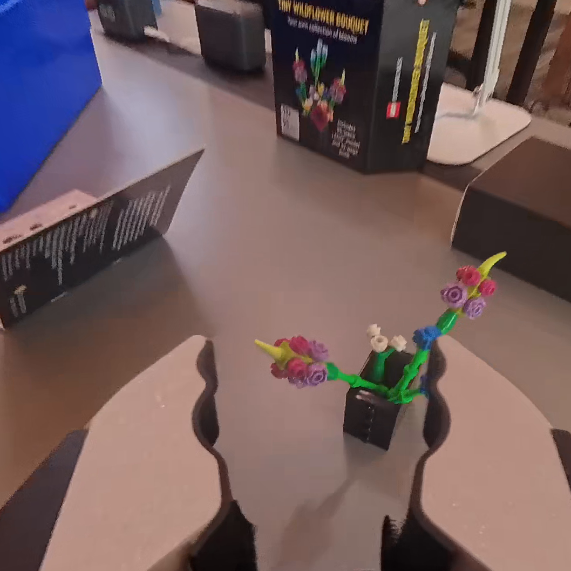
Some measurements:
Would you say the point at 28,110 sits under 70 centimetres away from the camera?
Answer: Yep.
Less than 40 centimetres from the camera: is that where the point at 106,208 is?
Answer: Yep.
Which one is more distant from the lens: the point at 412,429 or the point at 62,341?
Answer: The point at 62,341.
Depth-wise, the point at 61,94 or the point at 498,467: which comes first?
Answer: The point at 498,467.
